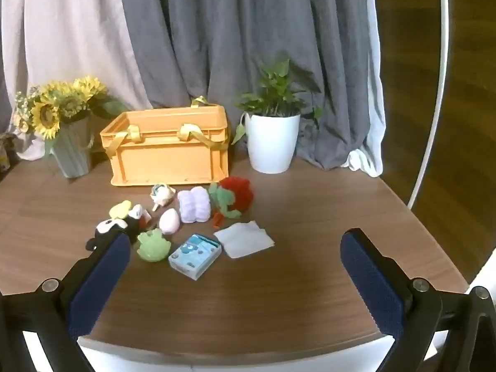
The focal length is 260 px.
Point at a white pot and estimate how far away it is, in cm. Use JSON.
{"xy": [271, 136], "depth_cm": 58.8}
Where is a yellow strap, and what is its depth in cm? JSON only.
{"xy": [132, 132], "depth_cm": 51.5}
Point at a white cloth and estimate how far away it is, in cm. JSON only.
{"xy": [241, 239], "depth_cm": 42.5}
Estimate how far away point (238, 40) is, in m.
0.617
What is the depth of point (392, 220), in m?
0.455
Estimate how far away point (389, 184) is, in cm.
57.0
